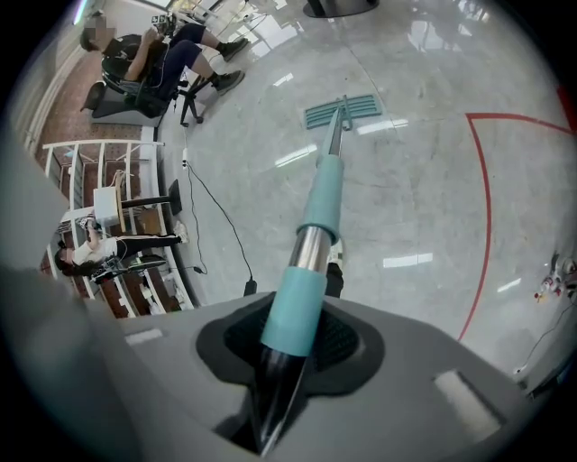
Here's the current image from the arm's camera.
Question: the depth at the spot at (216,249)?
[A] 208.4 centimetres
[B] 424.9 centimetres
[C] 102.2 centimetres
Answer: C

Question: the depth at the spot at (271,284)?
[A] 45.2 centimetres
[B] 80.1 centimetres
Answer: B

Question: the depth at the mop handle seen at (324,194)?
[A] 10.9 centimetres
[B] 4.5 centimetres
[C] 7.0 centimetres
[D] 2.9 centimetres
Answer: A

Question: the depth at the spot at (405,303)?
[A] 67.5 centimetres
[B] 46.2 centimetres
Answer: B

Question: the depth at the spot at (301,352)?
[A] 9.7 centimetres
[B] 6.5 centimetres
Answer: B

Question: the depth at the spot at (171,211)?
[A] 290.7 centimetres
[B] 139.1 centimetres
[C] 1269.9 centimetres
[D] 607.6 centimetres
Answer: B

